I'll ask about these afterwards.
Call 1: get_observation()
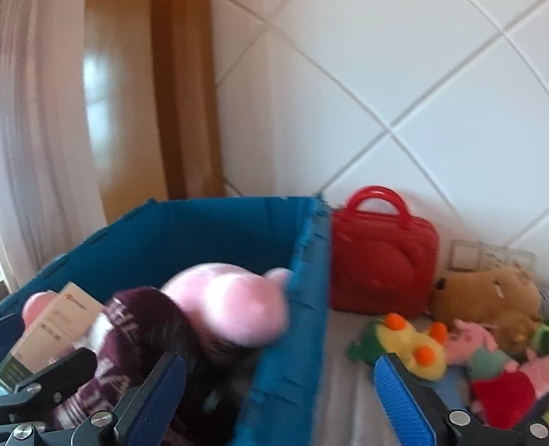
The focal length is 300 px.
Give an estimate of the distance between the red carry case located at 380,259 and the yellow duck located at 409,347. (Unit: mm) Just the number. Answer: 201
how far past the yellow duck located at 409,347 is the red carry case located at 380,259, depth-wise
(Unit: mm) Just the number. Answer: 143
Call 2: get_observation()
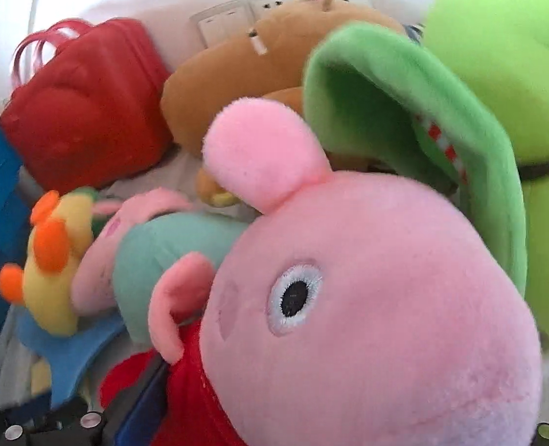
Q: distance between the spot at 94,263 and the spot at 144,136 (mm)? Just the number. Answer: 216
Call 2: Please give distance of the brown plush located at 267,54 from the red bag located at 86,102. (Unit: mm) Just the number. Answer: 231
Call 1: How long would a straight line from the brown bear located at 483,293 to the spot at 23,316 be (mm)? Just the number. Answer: 825
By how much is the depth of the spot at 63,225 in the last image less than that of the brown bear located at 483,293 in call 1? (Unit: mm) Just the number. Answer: 317
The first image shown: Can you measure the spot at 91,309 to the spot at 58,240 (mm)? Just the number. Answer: 1280
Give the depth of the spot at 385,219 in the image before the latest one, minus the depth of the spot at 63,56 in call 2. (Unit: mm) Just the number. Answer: 359
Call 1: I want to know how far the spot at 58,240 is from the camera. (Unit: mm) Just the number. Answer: 1216
